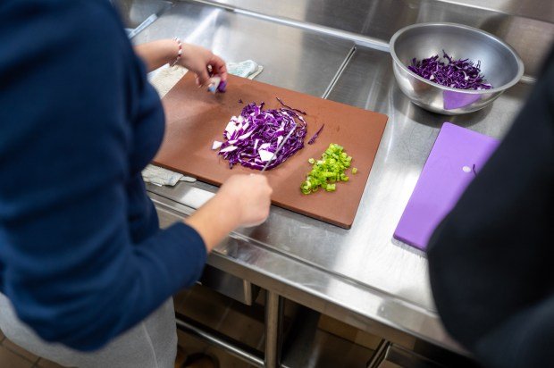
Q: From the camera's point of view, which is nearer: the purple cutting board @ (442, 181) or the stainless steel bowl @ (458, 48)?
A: The purple cutting board.
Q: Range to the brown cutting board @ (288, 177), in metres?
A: About 1.574 m.
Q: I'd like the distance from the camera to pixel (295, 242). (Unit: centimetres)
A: About 149.9 cm.
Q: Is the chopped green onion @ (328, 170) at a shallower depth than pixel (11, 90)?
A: No.
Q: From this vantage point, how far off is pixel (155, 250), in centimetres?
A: About 118.7 cm.
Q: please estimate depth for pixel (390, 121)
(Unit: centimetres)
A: About 175.4 cm.
